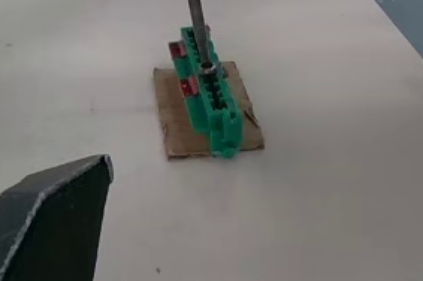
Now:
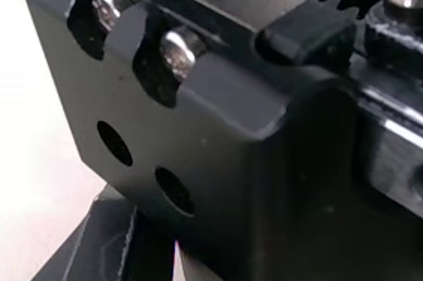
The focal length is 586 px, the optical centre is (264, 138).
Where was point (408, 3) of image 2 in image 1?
out of view
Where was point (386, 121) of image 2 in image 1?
out of view
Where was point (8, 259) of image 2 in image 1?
out of view
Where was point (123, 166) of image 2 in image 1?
out of view
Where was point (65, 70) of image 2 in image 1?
out of view
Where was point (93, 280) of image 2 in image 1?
on the gripper
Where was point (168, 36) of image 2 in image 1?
out of view
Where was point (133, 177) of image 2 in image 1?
out of view
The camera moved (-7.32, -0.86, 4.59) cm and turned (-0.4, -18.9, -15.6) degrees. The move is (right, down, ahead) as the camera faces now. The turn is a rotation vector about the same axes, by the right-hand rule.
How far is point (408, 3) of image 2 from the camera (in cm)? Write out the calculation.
In image 1: out of view, so can't triangulate
Depth by eye ~ 5.4 cm
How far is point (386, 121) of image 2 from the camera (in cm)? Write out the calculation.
In image 1: out of view, so can't triangulate
Depth by eye ~ 5.4 cm
